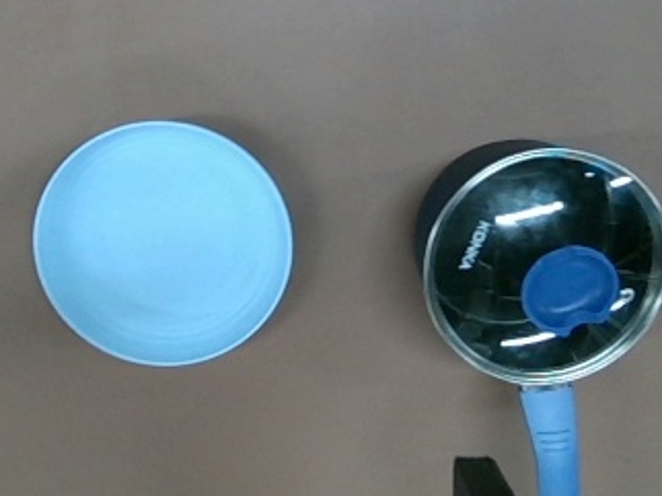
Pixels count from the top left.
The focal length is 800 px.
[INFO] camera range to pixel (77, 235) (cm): 62.1
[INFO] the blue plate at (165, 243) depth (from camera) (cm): 63.1
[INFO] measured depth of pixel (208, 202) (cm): 62.4
